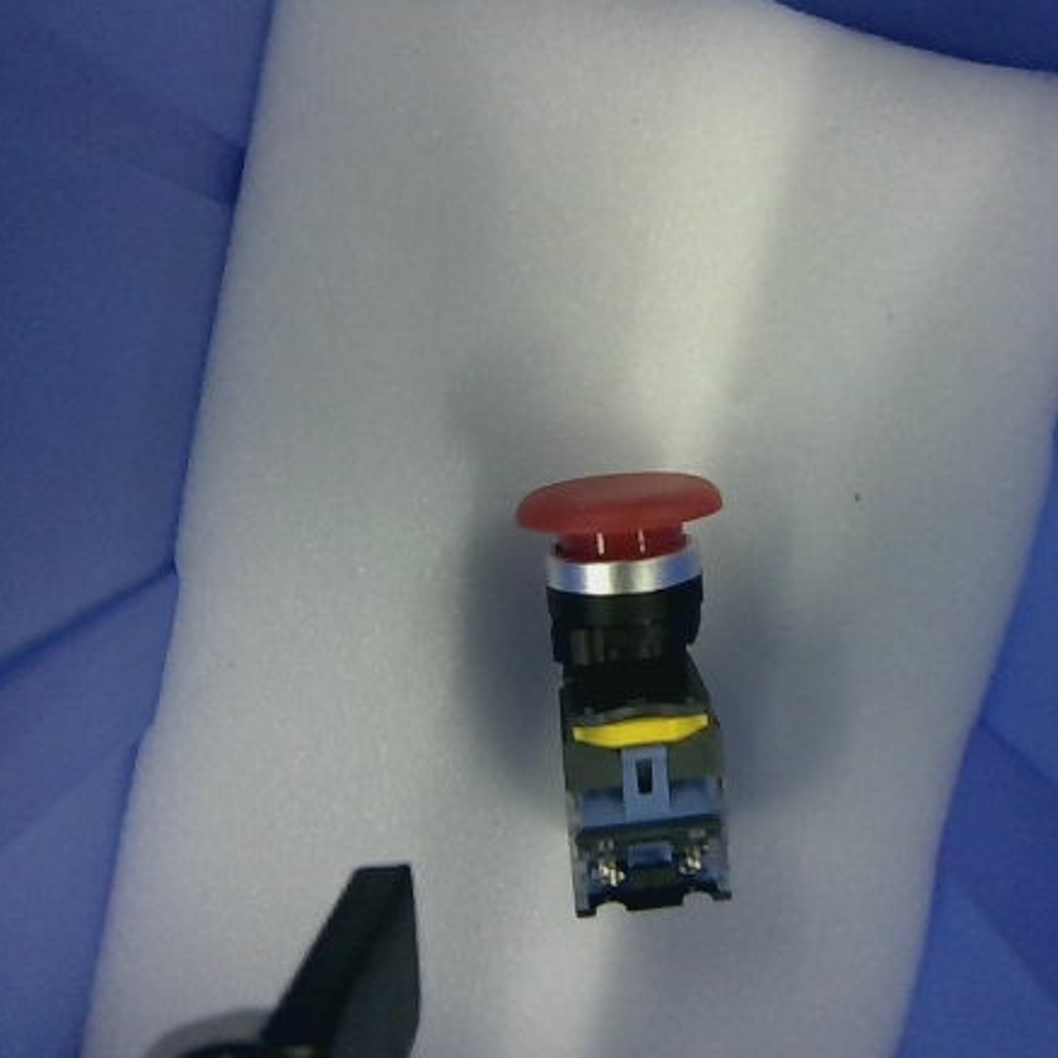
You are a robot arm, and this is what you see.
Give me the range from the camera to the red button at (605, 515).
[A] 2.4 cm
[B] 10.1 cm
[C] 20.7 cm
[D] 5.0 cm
C

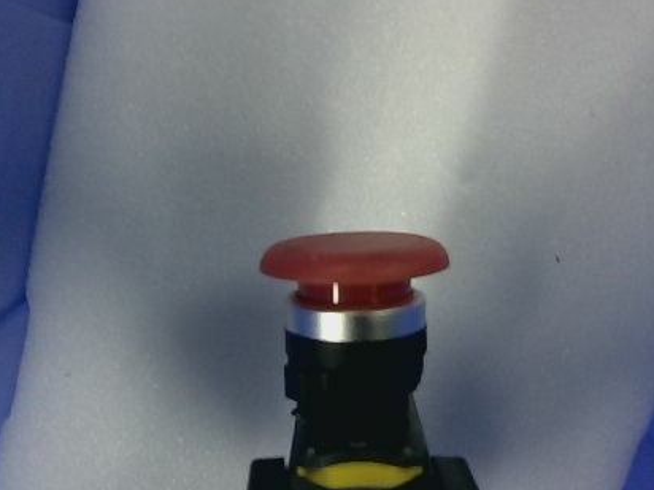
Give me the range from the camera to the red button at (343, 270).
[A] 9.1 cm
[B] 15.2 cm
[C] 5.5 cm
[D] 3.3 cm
B

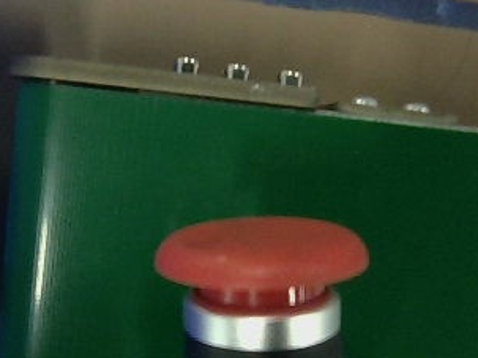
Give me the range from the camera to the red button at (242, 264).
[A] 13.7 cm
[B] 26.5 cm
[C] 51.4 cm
A

